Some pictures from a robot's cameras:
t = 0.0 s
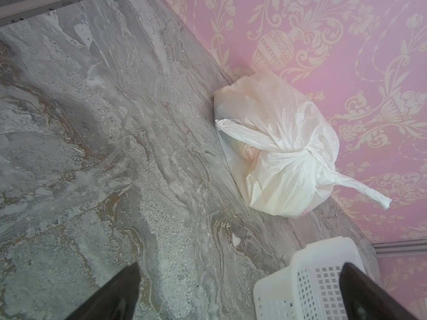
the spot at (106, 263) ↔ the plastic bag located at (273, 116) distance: 283mm
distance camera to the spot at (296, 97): 335mm
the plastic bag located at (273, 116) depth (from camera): 328mm
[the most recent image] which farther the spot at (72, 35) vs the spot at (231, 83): The spot at (231, 83)
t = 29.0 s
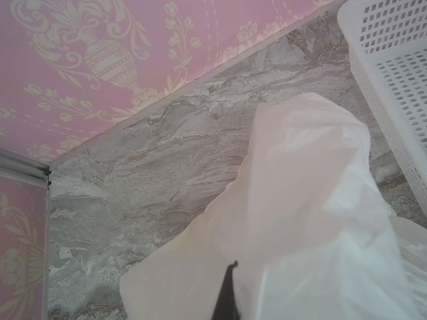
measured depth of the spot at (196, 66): 492mm
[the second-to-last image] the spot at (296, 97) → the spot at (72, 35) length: 328mm
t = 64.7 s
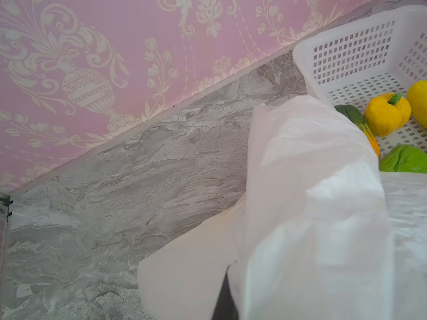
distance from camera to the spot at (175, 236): 374mm
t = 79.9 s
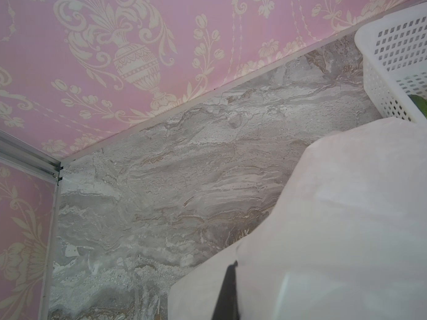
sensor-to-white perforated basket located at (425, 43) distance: 310mm
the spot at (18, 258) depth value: 452mm
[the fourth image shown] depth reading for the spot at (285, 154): 372mm
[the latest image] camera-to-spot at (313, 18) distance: 444mm
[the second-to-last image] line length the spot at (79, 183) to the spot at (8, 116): 164mm
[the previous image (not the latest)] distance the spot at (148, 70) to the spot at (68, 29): 137mm
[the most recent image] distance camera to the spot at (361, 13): 461mm
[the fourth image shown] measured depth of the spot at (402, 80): 353mm
